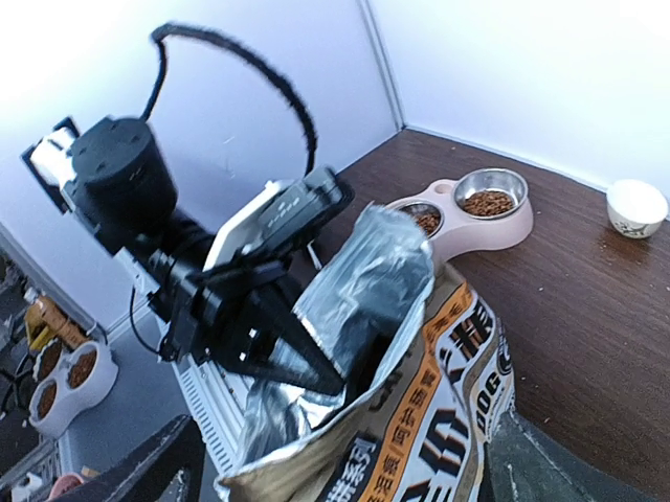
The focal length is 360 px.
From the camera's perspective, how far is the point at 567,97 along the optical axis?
54.7 cm

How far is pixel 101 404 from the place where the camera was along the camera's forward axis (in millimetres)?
587

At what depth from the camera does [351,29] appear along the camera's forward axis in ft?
2.65

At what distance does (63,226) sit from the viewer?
1.981 ft

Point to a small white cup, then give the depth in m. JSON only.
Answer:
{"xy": [637, 206], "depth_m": 0.470}

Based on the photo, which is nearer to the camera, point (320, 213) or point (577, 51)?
point (320, 213)

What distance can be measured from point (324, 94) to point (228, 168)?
30.8 cm

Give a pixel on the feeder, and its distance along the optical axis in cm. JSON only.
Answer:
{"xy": [491, 235], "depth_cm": 55.7}

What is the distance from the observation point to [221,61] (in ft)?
2.19

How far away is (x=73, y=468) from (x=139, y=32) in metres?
0.89

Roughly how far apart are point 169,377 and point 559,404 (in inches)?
25.47

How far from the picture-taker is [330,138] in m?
0.92

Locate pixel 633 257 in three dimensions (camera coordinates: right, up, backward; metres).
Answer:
(0.489, -0.015, -0.450)

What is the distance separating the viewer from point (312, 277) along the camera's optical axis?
2.192 ft

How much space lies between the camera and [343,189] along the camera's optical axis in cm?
18.8

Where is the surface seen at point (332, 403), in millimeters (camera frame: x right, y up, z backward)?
(-5, -97, -210)

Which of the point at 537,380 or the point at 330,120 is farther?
the point at 330,120

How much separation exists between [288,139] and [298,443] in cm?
79.8

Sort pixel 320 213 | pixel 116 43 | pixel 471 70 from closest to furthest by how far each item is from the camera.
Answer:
pixel 320 213 < pixel 116 43 < pixel 471 70
